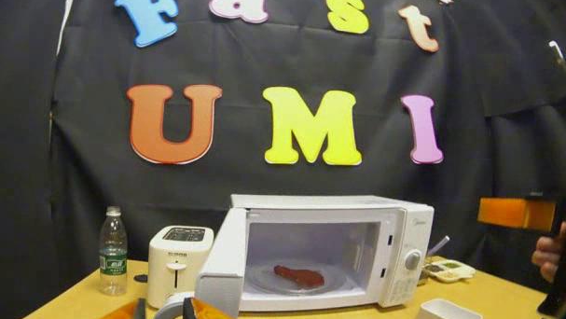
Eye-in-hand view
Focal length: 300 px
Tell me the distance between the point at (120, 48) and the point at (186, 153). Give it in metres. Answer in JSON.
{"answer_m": 0.490}
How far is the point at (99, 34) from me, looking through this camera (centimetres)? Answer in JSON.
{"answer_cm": 82.2}
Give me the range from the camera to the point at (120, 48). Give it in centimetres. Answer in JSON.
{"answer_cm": 84.7}
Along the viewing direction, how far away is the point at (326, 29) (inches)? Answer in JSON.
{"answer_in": 41.5}
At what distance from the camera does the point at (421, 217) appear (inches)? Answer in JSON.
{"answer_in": 20.3}
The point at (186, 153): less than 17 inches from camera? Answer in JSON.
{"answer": false}
